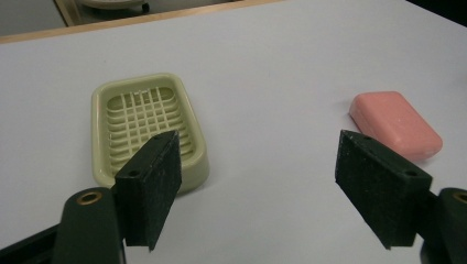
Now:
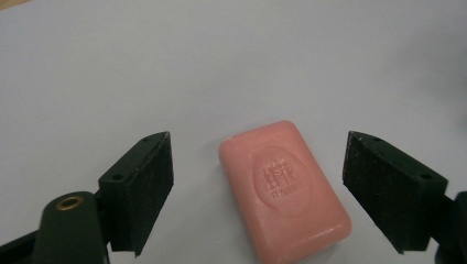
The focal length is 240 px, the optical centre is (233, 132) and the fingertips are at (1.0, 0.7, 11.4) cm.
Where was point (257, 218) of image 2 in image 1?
[387, 129]
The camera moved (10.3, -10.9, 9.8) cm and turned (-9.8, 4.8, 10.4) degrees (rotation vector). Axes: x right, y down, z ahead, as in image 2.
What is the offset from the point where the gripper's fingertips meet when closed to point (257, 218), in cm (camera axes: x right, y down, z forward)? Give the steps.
Same point in image 1: (387, 129)
Lens distortion: small
With the camera's turn undone = (387, 129) rotated by (9.8, -4.8, -10.4) degrees = (357, 63)
Shift in y = 63 - 218 = -155 px
Pixels from centre = 63 - 132 = -69 px
Depth = (focal length · move down - pixels from centre · move ahead) / shift = (240 · (-10.9) - (-69) · 9.8) / (-155) = (-2616 - (-676.2)) / (-155) = -1939.8 / (-155) = 12.5 cm
Right of the camera = (x - centre x) · depth / focal length = (257 - 233) · 12.5 / 240 = 1.2 cm
Down from the camera = (y - centre y) · depth / focal length = (218 - 132) · 12.5 / 240 = 4.5 cm
From the fingertips = (right, down, depth) - fingertips = (1.2, 4.5, 12.5) - (1.0, 0.7, 11.4) = (0.2, 3.8, 1.1) cm
Is that point where the fingertips would close? no
